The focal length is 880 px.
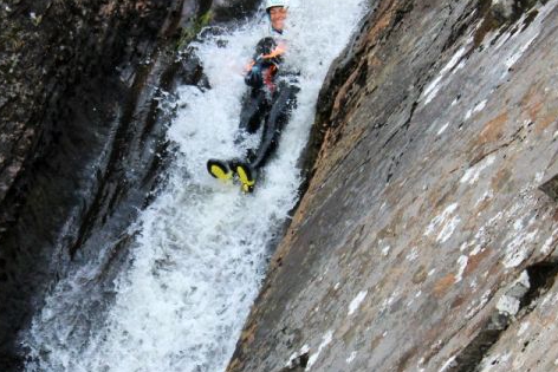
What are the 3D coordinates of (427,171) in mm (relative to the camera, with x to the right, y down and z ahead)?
(1069, -101, 6454)

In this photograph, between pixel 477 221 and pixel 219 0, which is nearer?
pixel 477 221

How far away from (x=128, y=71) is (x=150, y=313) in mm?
3449

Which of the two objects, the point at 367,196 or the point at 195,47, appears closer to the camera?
the point at 367,196

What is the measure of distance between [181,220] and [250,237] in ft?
3.27

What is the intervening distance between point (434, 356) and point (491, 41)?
9.72 feet

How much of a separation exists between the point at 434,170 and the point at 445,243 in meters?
0.99

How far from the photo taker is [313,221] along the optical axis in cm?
857

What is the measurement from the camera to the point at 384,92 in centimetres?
881

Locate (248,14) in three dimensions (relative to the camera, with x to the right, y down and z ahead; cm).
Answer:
(-45, -250, 1293)

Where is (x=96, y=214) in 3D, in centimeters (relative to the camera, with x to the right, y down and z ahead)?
(-233, 36, 1118)

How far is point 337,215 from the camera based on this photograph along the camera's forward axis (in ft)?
26.0

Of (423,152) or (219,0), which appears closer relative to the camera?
(423,152)

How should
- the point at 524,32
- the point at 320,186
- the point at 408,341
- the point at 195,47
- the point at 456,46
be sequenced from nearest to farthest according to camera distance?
the point at 408,341
the point at 524,32
the point at 456,46
the point at 320,186
the point at 195,47

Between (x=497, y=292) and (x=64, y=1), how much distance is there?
8161 millimetres

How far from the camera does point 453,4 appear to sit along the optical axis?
8385 millimetres

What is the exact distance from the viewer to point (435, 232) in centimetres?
569

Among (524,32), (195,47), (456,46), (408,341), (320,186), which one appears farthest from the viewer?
(195,47)

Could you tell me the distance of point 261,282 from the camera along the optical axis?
10.0 m

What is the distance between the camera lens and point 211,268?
1070 centimetres

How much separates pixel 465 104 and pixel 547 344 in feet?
9.28

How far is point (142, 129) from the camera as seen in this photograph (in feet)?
38.5

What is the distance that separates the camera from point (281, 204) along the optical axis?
1083cm
